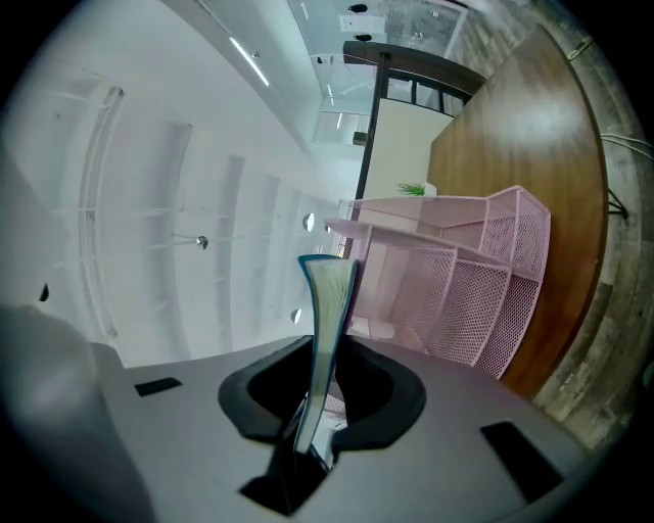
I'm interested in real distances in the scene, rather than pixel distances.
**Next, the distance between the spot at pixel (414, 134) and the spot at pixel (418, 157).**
128 millimetres.

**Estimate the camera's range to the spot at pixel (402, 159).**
571 millimetres.

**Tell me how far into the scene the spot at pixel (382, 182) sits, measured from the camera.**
610 millimetres.

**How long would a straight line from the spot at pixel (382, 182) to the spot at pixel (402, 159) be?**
142 millimetres.

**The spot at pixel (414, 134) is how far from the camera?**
535 millimetres.

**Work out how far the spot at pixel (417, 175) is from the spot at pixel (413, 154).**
101 millimetres.

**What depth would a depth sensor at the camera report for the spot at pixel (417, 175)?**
561 millimetres.

